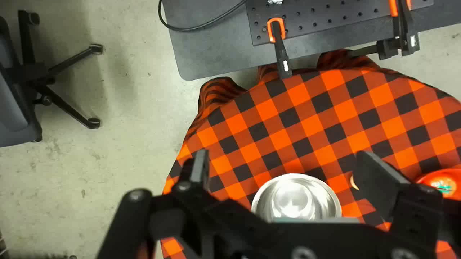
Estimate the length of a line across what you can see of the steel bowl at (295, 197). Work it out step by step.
Physical span ~ 18.3 cm
Edge pixels: (253, 198), (336, 195)
Span in the image = sqrt((336 - 253)**2 + (198 - 195)**2) = 83 px
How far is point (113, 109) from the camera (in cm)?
153.0
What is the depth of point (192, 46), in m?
0.519
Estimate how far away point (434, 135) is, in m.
0.598
